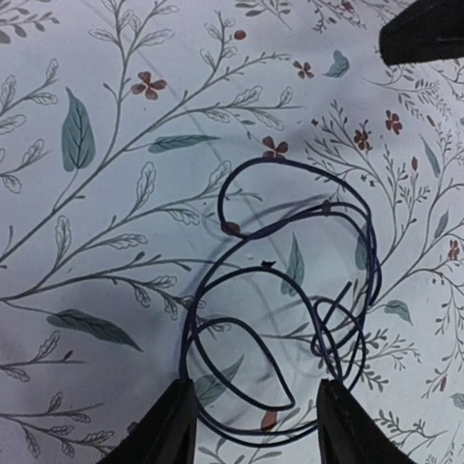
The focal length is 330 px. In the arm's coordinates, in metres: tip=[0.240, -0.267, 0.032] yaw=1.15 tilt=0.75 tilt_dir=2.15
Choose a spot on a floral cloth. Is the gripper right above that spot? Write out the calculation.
Floral cloth: at (105, 116)
Spot straight below the gripper: (223, 371)
Gap right in the picture ~ -0.050 m
Gap up in the picture ~ 0.097 m
Picture right, in the arm's axes = (cos(yaw), sin(yaw)) = (cos(1.15), sin(1.15)) = (0.408, 0.913)
Picture up, in the arm's axes = (-sin(yaw), cos(yaw)) = (-0.913, 0.408)
Move = gap right * picture right + gap up * picture up = -0.050 * (0.408, 0.913) + 0.097 * (-0.913, 0.408) = (-0.109, -0.006) m
New position = tip + move = (0.240, -0.267) + (-0.109, -0.006) = (0.131, -0.273) m
Length of the move = sqrt((-0.109)**2 + (-0.006)**2) = 0.109 m
Lined up (within 0.02 m)? 0.109 >= 0.02, so no
